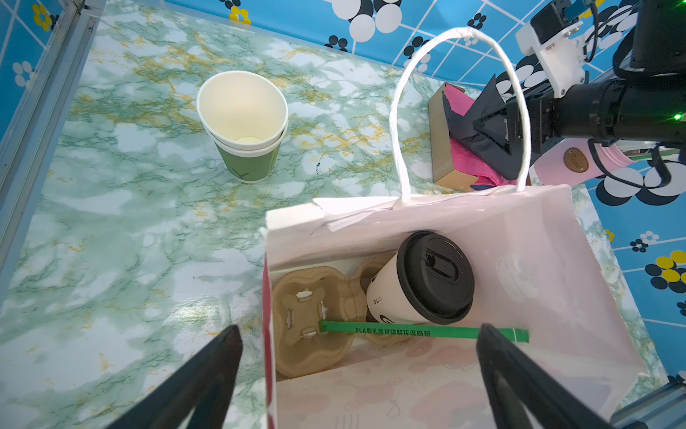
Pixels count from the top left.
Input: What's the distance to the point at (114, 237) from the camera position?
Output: 283 mm
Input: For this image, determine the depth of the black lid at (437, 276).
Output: 230 mm
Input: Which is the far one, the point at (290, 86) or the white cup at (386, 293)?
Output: the point at (290, 86)
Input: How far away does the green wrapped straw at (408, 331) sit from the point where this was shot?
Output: 247 mm
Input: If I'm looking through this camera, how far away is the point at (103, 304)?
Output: 261 mm
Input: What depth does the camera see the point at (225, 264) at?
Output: 315 mm
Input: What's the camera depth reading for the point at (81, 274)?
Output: 263 mm
